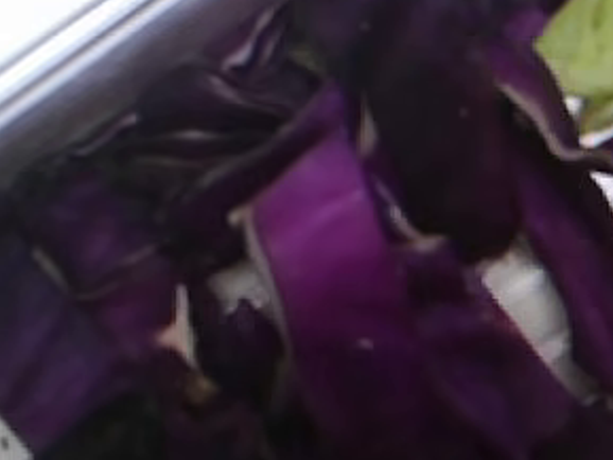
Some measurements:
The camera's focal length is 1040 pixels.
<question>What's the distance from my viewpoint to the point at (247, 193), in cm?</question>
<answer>I'd say 13.5 cm.</answer>
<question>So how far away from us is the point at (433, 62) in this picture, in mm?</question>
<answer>Around 124 mm.</answer>
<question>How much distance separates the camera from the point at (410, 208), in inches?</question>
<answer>I'd estimate 5.2 in.</answer>
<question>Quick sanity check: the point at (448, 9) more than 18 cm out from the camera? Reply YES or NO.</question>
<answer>NO.</answer>
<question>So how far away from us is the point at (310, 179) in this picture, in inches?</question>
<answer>That's 5.0 in.</answer>
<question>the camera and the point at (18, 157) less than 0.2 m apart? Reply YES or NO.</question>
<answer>YES.</answer>
